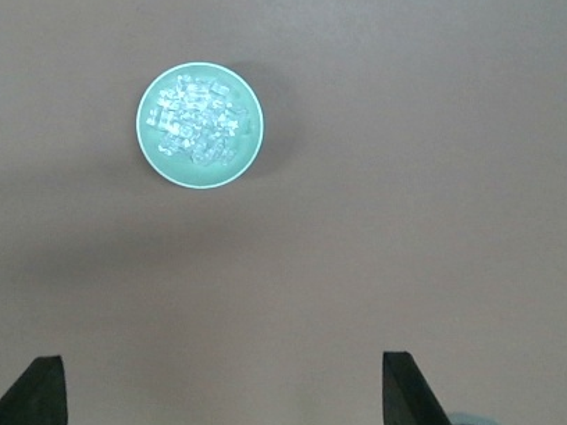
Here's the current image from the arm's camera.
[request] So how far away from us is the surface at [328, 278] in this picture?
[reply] Around 67.2cm
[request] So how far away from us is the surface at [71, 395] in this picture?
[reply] Around 70.2cm
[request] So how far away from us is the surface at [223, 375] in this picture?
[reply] Around 70.3cm
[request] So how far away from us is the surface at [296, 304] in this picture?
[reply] Around 68.1cm
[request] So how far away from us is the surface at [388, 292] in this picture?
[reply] Around 68.1cm
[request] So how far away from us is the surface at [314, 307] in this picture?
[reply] Around 68.2cm
